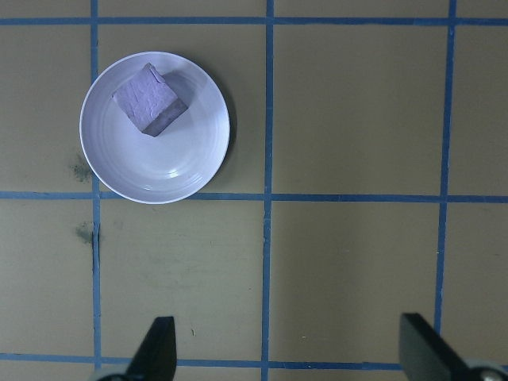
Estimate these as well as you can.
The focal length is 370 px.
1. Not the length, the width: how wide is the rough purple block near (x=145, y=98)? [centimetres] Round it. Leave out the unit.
6
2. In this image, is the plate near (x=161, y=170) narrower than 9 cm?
no
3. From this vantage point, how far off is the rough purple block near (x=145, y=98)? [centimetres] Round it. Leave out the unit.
45
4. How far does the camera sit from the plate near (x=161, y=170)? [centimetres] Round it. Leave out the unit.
51
